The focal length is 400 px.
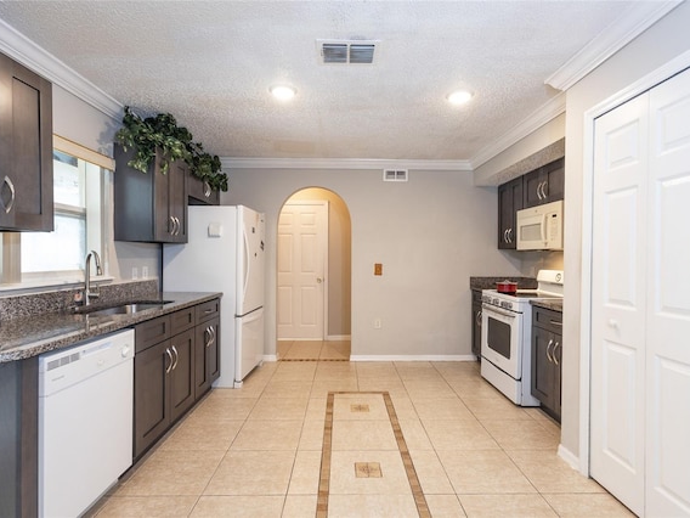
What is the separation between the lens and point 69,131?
2.64 metres

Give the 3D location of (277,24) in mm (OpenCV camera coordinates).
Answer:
(-338, -1175, 2010)

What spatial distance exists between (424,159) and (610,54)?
2706mm

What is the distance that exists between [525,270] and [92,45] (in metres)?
4.62

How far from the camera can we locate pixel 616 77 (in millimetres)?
2045

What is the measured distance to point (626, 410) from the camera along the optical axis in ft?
6.43

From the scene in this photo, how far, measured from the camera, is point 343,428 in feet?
9.64

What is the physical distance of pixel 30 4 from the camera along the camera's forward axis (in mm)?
1855

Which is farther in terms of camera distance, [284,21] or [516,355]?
[516,355]

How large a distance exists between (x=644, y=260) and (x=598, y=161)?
2.09ft

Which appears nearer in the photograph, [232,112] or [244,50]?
[244,50]

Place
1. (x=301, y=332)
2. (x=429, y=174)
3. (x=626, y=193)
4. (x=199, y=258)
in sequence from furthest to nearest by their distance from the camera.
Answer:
1. (x=301, y=332)
2. (x=429, y=174)
3. (x=199, y=258)
4. (x=626, y=193)

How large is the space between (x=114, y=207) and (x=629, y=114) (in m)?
3.41

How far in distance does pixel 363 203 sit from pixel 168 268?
2.29 meters

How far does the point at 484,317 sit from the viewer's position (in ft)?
13.7

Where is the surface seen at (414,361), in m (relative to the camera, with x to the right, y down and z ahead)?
(0.84, 1.24, 4.80)

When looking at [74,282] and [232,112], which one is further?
[232,112]

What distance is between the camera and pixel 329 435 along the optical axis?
9.27 ft

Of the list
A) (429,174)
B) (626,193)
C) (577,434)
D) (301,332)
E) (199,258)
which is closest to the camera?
(626,193)

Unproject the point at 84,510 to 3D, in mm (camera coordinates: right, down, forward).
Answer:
(-1176, 1133, 1817)

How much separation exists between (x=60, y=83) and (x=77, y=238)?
101cm

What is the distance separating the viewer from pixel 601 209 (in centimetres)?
214

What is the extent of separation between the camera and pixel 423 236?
4.88m
